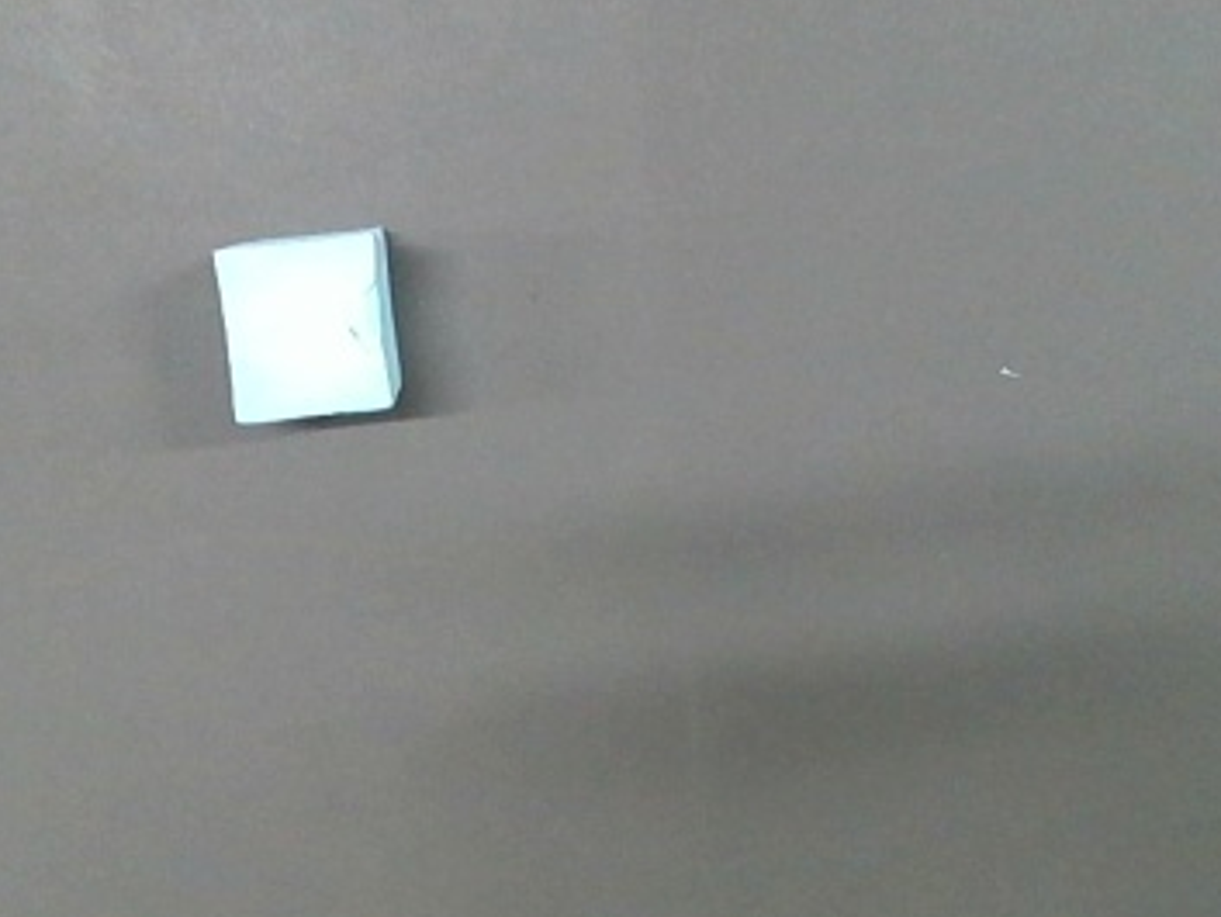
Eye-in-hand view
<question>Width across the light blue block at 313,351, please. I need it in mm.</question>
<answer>60</answer>
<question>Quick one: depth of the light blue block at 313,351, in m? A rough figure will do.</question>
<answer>0.48</answer>
